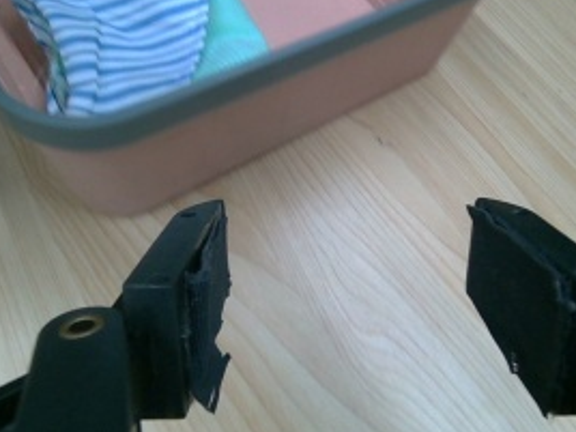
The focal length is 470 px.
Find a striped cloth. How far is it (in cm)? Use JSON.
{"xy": [114, 11], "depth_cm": 25.6}
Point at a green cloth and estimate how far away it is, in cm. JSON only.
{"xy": [235, 41], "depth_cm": 26.2}
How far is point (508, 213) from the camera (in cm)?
9.1
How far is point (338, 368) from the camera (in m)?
0.218
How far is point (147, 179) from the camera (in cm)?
20.8
